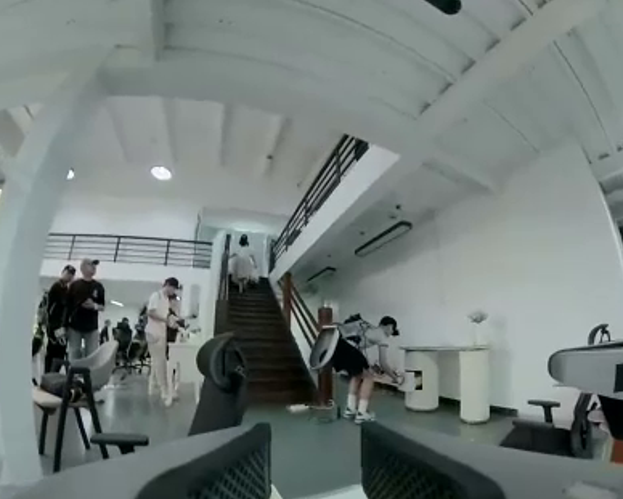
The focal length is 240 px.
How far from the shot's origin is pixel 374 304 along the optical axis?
4.031 meters

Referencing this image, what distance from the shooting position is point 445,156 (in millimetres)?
1986

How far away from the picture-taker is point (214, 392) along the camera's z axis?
0.697 meters

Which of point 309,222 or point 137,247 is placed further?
point 137,247

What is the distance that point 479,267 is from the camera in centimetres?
237.7

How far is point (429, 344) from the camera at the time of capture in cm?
278.5

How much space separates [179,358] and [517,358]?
12.651 ft

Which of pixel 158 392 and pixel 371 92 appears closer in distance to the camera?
pixel 371 92

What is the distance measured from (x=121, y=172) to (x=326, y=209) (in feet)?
18.539

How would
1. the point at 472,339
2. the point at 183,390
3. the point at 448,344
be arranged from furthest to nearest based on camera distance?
the point at 183,390, the point at 448,344, the point at 472,339

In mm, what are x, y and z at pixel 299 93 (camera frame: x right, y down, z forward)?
(-74, -1014, 1501)

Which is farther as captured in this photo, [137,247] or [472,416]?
[137,247]

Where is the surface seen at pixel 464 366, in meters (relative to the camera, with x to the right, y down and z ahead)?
(1.484, 1.052, 1.890)

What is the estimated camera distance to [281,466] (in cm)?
117.1

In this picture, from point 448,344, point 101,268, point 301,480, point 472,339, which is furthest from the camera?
point 101,268

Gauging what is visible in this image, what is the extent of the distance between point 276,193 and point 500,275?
18.262 feet

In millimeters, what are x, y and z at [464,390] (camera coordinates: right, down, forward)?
(1481, 1269, 1799)

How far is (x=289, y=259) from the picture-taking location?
15.709ft

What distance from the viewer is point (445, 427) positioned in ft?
5.276

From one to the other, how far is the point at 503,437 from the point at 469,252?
1.942m

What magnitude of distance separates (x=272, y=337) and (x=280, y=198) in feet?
13.088

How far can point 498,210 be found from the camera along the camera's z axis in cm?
226.5

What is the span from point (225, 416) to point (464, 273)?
9.360 feet
